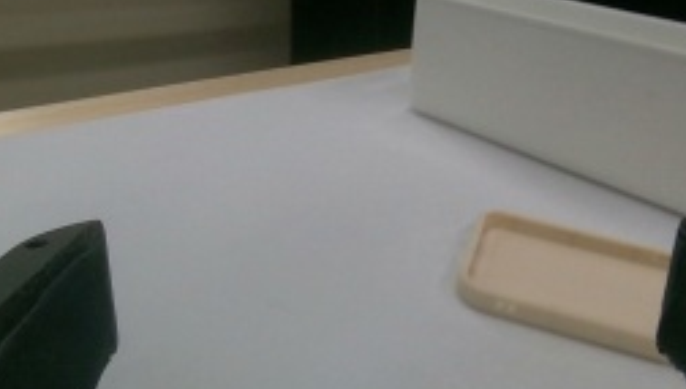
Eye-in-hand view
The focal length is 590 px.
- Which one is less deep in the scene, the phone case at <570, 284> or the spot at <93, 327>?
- Looks like the spot at <93, 327>.
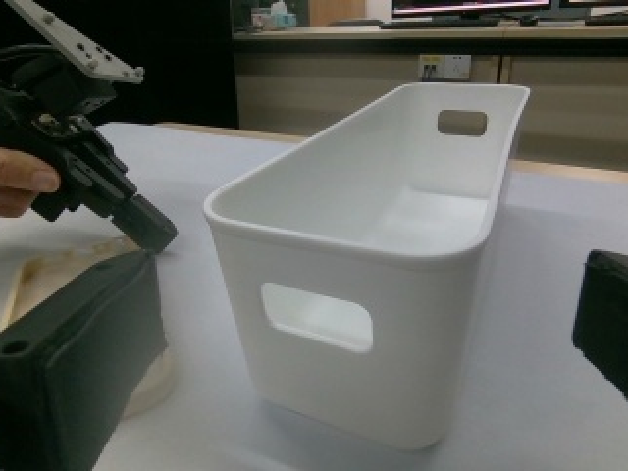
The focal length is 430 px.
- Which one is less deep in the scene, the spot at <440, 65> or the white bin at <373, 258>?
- Looks like the white bin at <373, 258>.
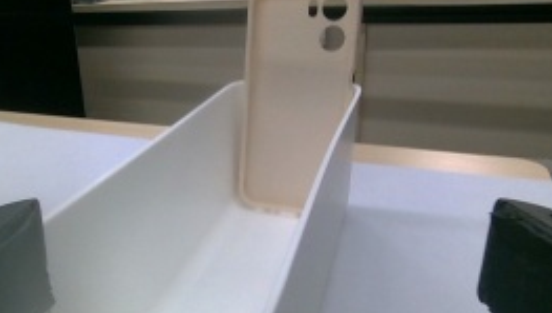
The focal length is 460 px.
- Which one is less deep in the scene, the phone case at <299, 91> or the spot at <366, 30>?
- Looks like the phone case at <299, 91>.
